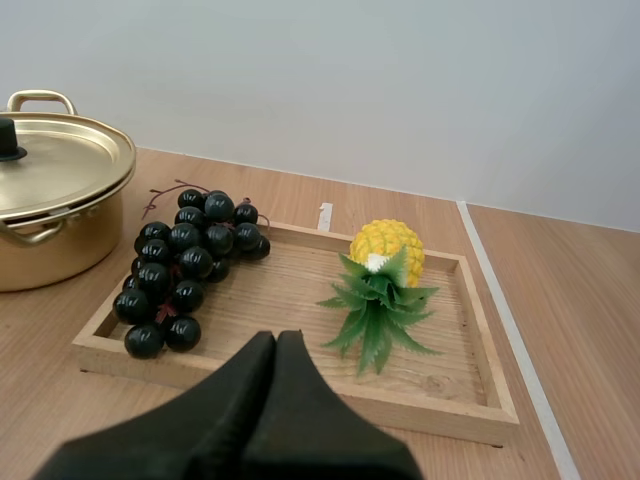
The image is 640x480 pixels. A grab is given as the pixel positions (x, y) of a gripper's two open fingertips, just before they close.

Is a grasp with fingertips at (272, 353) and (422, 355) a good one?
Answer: No

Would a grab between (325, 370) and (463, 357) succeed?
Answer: No

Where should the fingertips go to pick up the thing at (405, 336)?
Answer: [[318, 275], [446, 290]]

